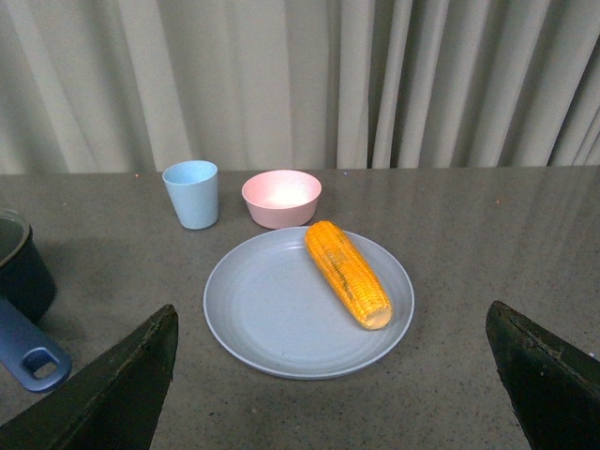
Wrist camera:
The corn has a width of 1.8 inches.
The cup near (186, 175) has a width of 2.5 inches.
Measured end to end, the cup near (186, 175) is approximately 4.0 inches.
